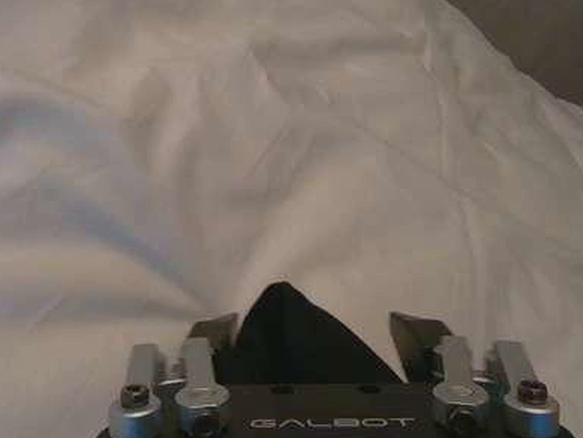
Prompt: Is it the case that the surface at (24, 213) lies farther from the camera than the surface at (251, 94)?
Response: No.

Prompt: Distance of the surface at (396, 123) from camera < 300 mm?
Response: No.

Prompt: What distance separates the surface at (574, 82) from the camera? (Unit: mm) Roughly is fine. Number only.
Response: 3362

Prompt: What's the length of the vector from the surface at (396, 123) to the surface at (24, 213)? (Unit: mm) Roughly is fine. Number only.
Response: 324

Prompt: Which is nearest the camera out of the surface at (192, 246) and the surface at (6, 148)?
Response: surface at (6, 148)

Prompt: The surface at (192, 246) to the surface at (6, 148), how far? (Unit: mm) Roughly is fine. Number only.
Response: 71

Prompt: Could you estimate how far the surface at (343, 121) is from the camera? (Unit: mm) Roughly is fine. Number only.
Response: 372

